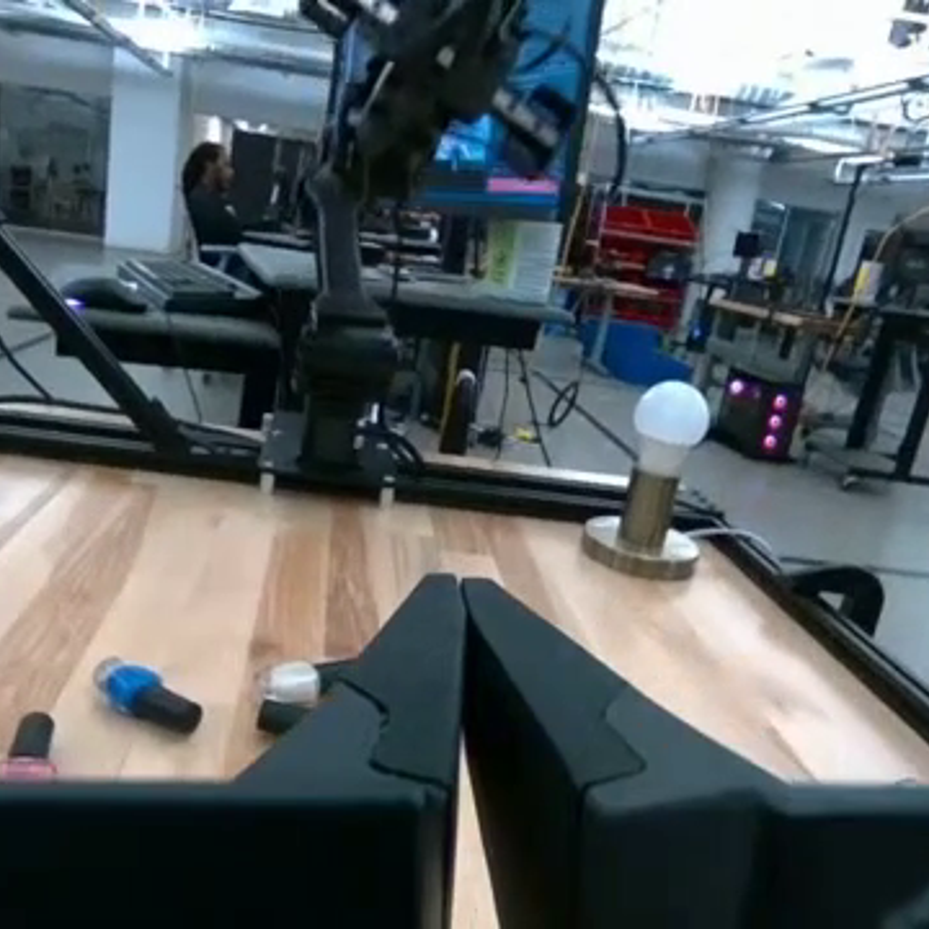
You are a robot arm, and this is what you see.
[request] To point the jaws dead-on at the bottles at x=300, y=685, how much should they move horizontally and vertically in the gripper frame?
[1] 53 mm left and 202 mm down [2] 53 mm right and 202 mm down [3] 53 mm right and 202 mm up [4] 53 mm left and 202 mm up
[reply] [1] 53 mm left and 202 mm down
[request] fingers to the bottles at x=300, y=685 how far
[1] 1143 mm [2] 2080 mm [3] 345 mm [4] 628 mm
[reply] [3] 345 mm
